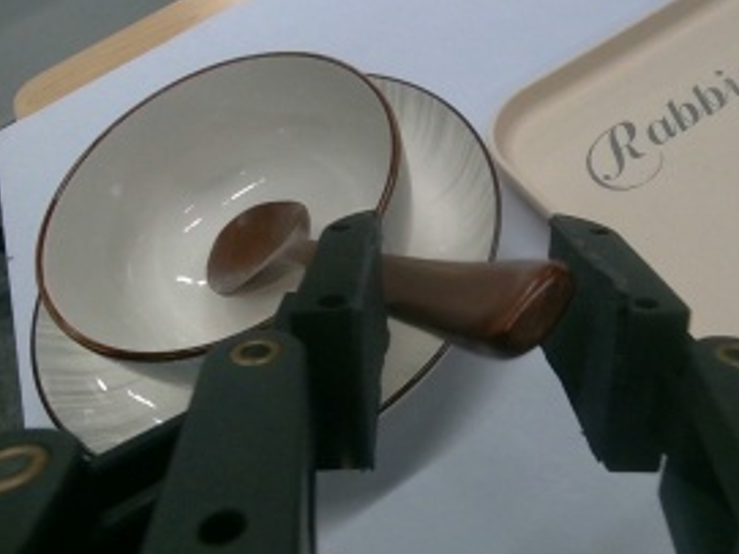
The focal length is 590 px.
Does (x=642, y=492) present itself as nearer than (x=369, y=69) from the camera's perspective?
Yes

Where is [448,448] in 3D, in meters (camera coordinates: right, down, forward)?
(0.025, 0.055, 0.187)

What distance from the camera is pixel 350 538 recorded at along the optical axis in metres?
0.181

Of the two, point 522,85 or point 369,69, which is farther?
point 369,69

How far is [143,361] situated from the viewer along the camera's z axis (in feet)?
0.501

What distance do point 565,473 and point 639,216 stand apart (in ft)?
0.324

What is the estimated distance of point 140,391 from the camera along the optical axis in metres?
0.212

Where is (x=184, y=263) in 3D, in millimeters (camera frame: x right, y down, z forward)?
(-69, -5, 230)

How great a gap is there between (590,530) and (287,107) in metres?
0.169

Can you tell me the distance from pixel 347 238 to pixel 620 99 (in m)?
0.194

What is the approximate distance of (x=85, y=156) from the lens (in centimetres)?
21.2

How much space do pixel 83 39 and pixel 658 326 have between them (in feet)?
5.981

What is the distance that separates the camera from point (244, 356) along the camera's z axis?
0.260 feet

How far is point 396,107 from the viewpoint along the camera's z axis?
25.2cm

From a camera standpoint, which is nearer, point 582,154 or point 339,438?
point 339,438

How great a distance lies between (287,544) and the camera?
0.167ft

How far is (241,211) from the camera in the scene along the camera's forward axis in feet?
0.766

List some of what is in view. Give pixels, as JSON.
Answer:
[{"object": "spoon", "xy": [394, 271]}]
